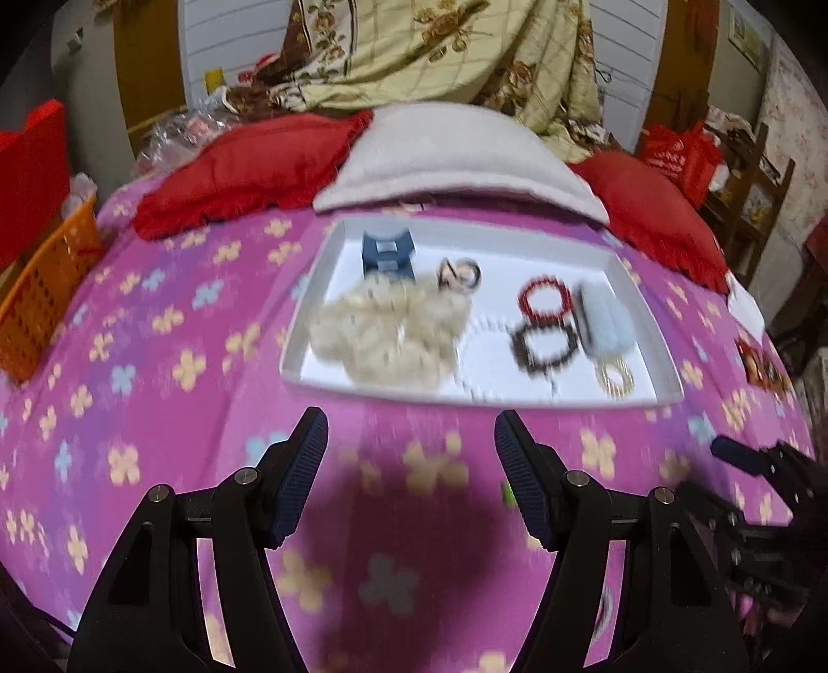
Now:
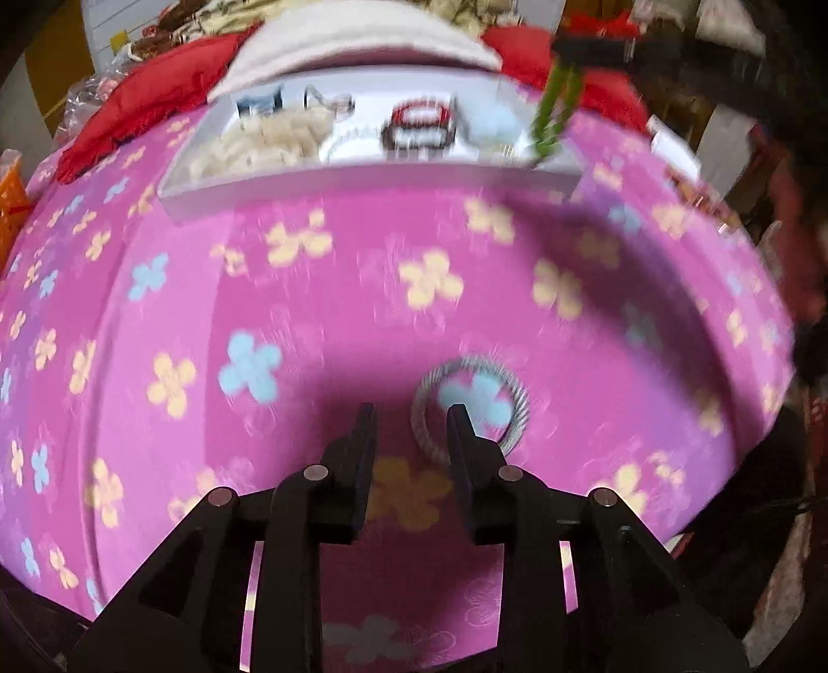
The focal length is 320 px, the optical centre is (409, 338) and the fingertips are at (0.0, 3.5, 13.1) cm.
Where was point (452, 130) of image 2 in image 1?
[575, 332]
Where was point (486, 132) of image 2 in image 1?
[608, 342]
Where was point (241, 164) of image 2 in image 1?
[378, 361]
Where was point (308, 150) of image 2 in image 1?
[447, 353]
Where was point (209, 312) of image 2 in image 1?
[345, 527]
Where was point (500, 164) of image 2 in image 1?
[627, 406]
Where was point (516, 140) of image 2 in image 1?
[632, 352]
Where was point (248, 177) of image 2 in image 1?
[393, 394]
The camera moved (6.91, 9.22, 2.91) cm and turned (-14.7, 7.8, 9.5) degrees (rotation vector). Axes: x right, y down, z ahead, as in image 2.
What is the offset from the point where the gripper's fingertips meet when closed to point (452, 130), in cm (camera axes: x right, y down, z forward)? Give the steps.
Match in image 1: (575, 332)
Lens distortion: too large to triangulate
Estimated depth ≈ 24.8 cm
Right of the camera ≈ 4.0 cm
Down from the camera ≈ -19.2 cm
Offset = (right, down, depth) - fingertips = (4.0, -19.2, 24.8) - (0.0, 3.5, 13.1) = (4.0, -22.7, 11.7) cm
Would closing now pinch that exact spot? no
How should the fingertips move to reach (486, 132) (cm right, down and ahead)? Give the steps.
Match in image 1: (608, 342)
Lens distortion: too large to triangulate
Estimated depth ≈ 22.5 cm
Right of the camera ≈ 6.5 cm
Down from the camera ≈ -17.6 cm
Offset = (right, down, depth) - fingertips = (6.5, -17.6, 22.5) - (0.0, 3.5, 13.1) = (6.5, -21.1, 9.4) cm
Would closing now pinch that exact spot? no
